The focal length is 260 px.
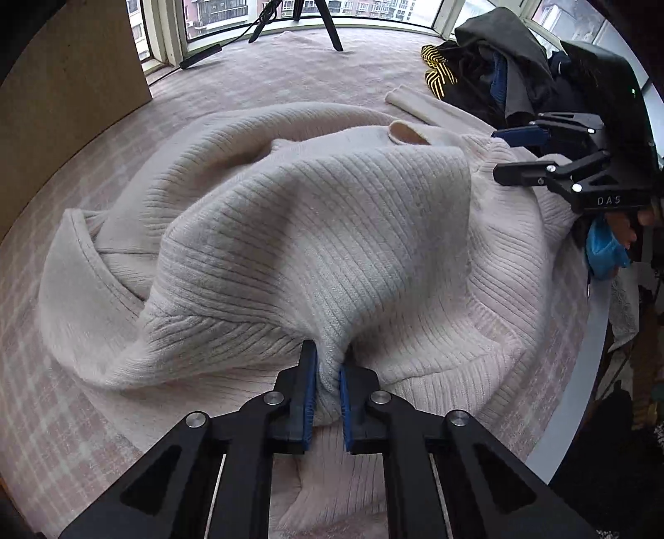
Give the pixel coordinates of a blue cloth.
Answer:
[605,249]

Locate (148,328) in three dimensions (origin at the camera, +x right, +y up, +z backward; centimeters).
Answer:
(-9.0, -2.4, -10.3)

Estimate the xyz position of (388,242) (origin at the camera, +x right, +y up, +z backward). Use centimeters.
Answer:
(2.7, 1.7, -11.2)

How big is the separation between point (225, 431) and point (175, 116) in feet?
1.04

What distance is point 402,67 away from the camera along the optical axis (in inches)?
12.87

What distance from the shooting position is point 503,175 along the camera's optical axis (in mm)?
163

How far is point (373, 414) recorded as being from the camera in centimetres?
7.6

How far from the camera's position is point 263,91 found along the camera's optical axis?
0.790ft

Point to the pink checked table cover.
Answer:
[83,414]

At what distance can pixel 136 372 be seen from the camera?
0.342 ft

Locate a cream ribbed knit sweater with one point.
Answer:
(315, 232)

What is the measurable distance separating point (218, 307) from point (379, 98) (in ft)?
1.03

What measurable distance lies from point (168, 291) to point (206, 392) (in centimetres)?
6.6

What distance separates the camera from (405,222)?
0.368 ft

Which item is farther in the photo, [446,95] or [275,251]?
[446,95]

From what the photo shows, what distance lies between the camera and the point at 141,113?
212mm

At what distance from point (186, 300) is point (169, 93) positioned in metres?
0.34

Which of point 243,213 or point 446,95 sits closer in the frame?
point 243,213

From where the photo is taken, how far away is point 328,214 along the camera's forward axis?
0.363 ft

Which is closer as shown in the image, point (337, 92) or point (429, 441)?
point (429, 441)
